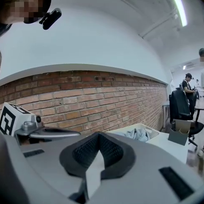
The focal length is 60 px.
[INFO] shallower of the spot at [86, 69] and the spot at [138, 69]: the spot at [86, 69]
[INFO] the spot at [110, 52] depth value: 49.6 centimeters
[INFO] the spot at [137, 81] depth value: 84.7 centimeters
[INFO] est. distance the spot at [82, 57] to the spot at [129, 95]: 64.8 centimeters
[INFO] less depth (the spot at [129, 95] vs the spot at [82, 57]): the spot at [82, 57]
